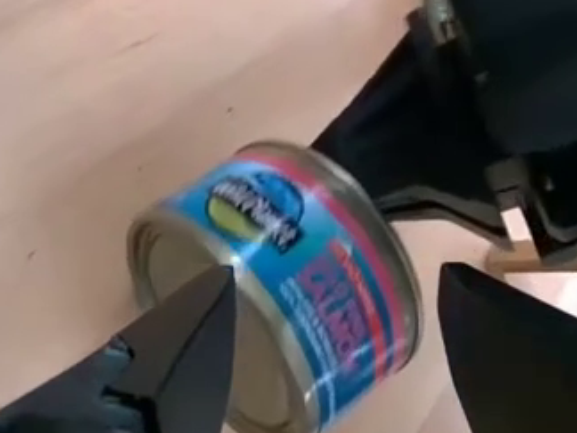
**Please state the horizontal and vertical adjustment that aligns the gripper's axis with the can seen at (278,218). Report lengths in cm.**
left: 0.9; up: 0.3

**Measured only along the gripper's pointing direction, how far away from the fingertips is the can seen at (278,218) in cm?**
3.1

